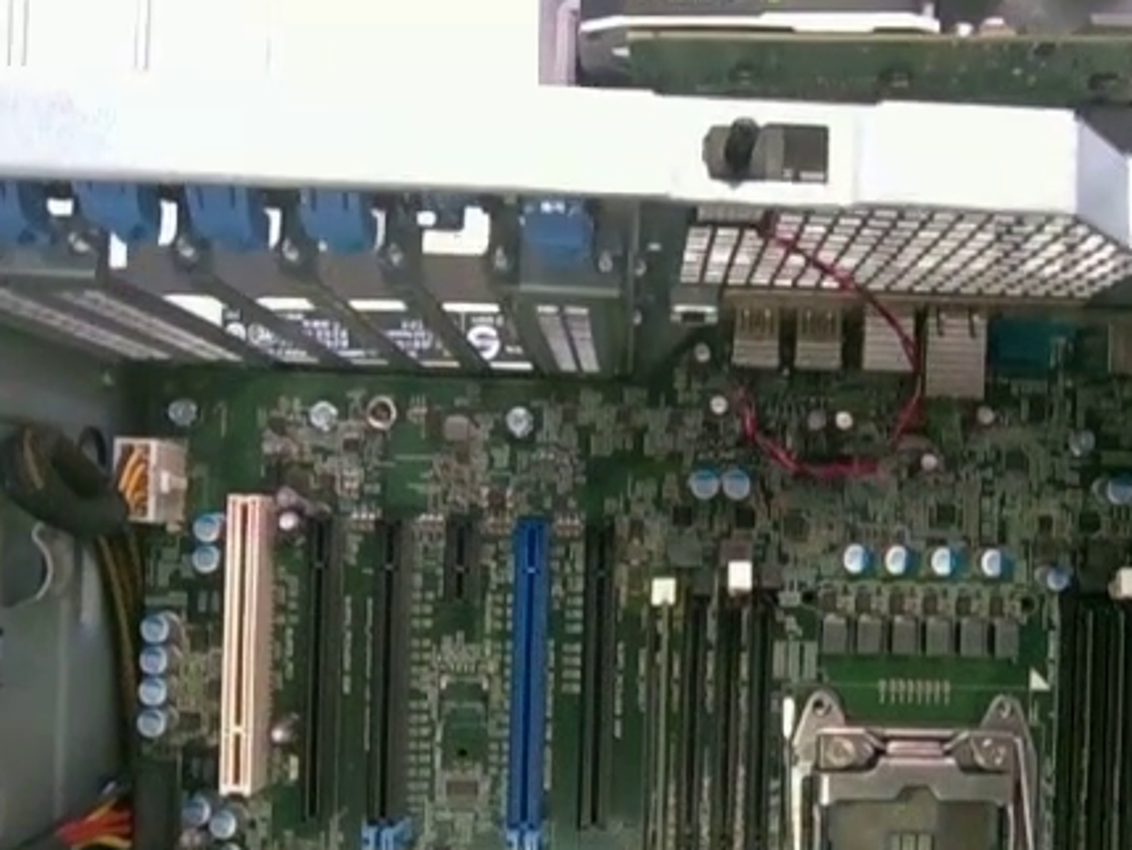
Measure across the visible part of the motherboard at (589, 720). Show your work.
Real size ≈ 27.5 cm
Edge pixels: (144, 748), (1058, 691)
Apparent size = √((1058 - 144)² + (748 - 691)²) = 916 px
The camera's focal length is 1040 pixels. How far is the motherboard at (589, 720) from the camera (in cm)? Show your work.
Distance from the camera = focal length · real size / apparent size = 1040 · 27.5 / 916 = 31.2 cm
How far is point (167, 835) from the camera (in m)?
0.296
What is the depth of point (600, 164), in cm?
16.2
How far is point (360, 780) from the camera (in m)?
0.309
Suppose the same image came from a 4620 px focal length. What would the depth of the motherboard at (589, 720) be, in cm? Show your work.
Distance from the camera = focal length · real size / apparent size = 4620 · 27.5 / 916 = 138.7 cm
